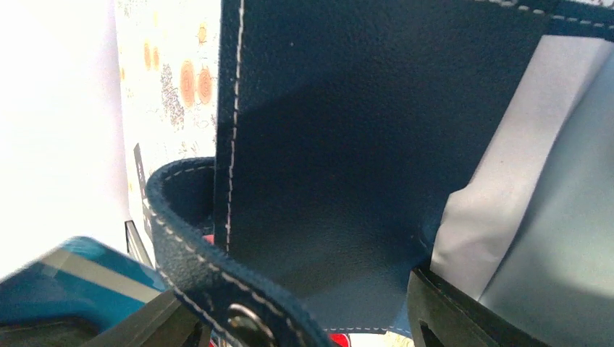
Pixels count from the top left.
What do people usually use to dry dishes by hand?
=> A tea towel
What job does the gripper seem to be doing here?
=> Handling a navy card holder
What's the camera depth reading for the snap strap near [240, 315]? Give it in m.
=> 0.053
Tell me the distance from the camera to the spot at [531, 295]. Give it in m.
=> 0.081
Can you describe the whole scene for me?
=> A navy holder with light stitching fills much of the close-up view, with a strap that has a metal snap curving across its lower left. Pale, smooth material shows on the right, and dark gripper tips reach in from the bottom edge. Behind it are a light surface with an orange and grey pattern and a plain pale area.
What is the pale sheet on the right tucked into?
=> The navy stitched holder
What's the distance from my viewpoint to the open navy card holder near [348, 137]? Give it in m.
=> 0.071
